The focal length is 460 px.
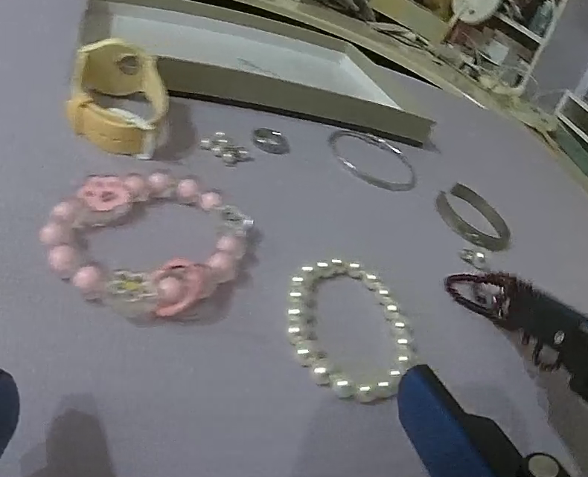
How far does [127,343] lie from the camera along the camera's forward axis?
0.473 feet

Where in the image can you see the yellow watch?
(118, 105)

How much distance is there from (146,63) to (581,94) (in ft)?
3.722

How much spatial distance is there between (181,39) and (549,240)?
393 millimetres

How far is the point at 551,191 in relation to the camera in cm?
52.2

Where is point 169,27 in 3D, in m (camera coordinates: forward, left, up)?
(0.404, 0.116, 0.209)

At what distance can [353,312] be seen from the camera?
0.202 metres

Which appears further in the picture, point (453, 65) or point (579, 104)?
point (453, 65)

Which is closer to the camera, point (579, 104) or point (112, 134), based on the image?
point (112, 134)

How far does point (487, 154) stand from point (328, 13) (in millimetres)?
608

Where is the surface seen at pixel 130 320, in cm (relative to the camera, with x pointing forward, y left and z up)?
(15.2, 5.7, -2.9)

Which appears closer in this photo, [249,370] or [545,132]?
[249,370]

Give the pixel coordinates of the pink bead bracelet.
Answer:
(150, 254)

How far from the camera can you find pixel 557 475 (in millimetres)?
67

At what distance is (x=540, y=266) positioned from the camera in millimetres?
332

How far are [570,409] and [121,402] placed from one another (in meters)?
0.237

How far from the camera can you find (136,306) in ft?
0.495

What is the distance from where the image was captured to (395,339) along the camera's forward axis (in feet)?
0.643

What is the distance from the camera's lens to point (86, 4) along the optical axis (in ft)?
1.038
